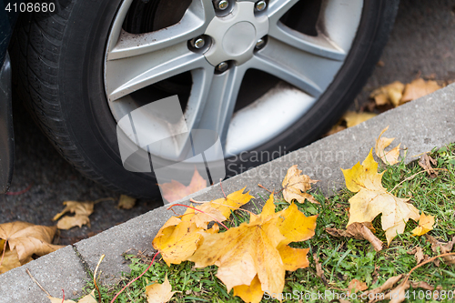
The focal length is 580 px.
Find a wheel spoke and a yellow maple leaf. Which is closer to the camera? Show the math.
Wheel spoke: at (149, 69), depth ≈ 89.6 cm
Yellow maple leaf: at (257, 251), depth ≈ 72.9 cm
Compare the depths: 72.9 < 89.6
Closer: yellow maple leaf
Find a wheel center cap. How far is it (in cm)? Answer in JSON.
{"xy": [239, 38], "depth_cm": 92.2}
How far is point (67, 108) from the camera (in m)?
0.84
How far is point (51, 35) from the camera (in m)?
0.79
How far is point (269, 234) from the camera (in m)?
0.73
